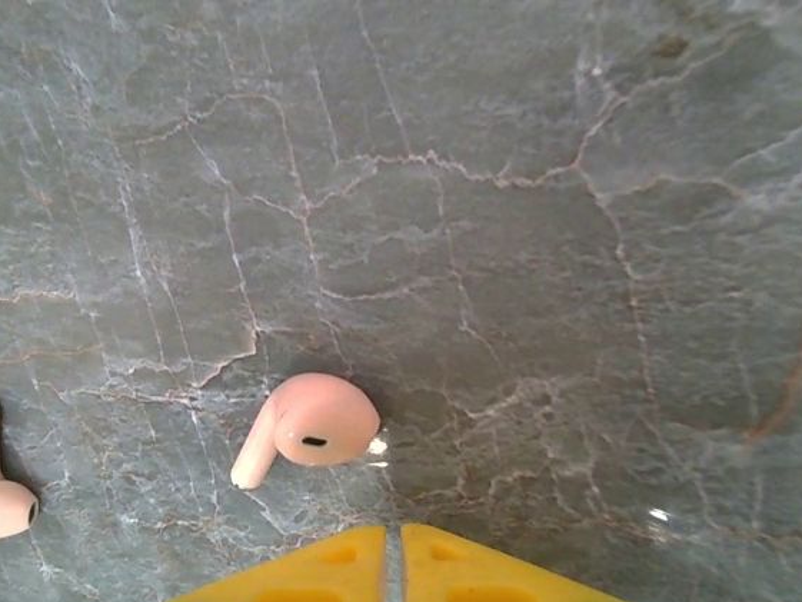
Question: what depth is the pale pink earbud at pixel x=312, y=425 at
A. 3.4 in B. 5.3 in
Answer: A

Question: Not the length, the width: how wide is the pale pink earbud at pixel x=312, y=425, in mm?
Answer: 14 mm.

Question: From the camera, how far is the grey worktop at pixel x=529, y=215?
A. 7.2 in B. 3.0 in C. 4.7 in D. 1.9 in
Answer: B

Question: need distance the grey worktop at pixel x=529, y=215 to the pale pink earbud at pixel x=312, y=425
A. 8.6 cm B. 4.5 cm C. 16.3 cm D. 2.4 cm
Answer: B

